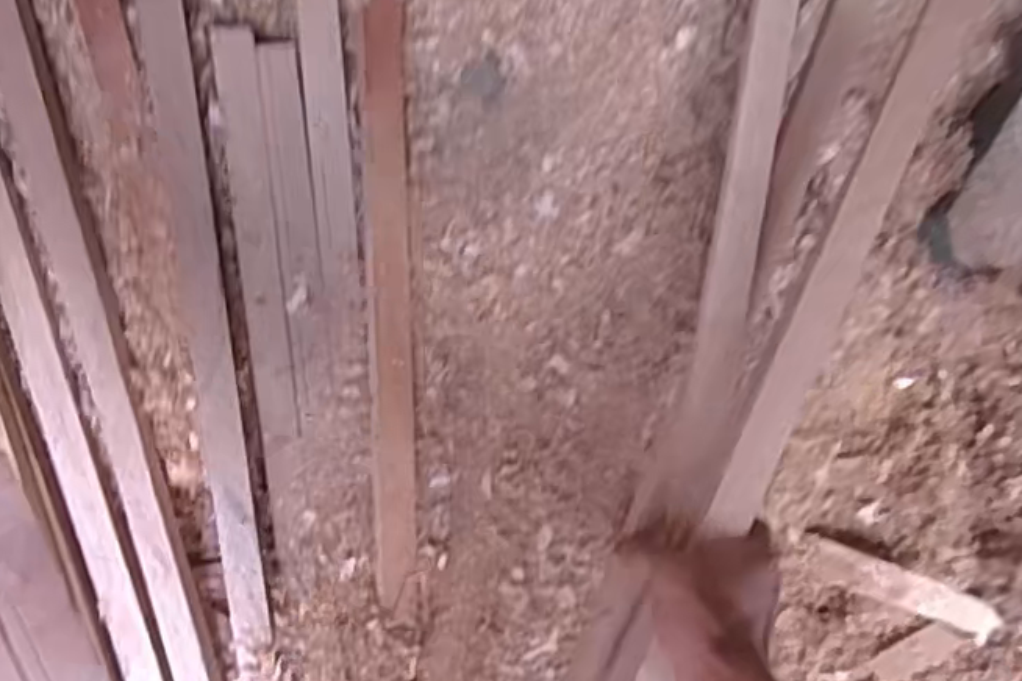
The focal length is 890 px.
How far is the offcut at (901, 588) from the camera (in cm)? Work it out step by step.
Edge pixels: (797, 544), (1001, 629)
True size ≈ 16.4 cm
Apparent size = √((1001 - 797)² + (629 - 544)²) = 221 px
Depth = focal length × true size / apparent size = 890 × 16.4 / 221 = 66.0 cm
